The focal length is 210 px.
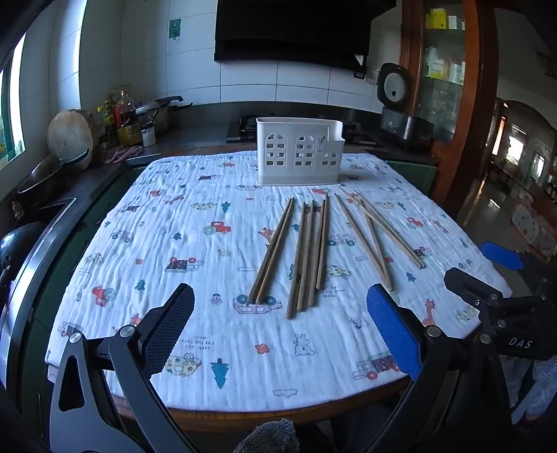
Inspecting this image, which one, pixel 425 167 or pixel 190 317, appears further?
pixel 425 167

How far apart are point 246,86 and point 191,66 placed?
366 mm

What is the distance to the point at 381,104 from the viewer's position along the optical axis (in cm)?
122.7

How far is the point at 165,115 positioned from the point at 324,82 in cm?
95.4

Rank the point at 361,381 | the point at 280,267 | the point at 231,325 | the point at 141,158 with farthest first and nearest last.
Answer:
the point at 141,158, the point at 280,267, the point at 231,325, the point at 361,381

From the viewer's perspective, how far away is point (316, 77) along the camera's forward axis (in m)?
1.079

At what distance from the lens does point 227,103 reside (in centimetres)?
108.8

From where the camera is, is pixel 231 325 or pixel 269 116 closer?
pixel 231 325

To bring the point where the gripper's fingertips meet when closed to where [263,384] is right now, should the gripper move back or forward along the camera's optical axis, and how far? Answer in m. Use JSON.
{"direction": "forward", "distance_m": 0.033}

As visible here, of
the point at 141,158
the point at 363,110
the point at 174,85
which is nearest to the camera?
the point at 141,158

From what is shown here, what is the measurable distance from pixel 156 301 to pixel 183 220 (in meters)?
0.173

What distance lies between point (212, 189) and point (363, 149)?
0.711 metres

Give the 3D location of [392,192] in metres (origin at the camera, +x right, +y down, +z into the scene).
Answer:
(0.285, -0.083, 0.495)

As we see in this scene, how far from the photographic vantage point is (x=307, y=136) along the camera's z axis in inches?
16.36

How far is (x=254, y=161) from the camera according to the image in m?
0.594

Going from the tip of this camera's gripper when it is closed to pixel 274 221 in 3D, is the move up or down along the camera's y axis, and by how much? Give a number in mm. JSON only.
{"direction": "up", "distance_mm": 41}

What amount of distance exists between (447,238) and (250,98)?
1.213 meters

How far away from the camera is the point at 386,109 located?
1.008 m

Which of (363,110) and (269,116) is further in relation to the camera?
(363,110)

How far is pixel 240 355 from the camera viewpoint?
0.188 m

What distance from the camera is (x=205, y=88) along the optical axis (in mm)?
1019

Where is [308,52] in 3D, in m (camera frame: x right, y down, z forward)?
(0.158, -0.989, 0.930)

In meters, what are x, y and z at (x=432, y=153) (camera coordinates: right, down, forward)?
(0.905, -0.430, 0.997)

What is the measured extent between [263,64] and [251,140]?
0.611 meters

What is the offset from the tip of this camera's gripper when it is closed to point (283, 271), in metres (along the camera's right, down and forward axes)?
(0.003, 0.027, 0.152)

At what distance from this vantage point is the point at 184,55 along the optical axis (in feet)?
2.800

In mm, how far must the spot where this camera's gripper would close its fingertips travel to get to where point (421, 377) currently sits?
99
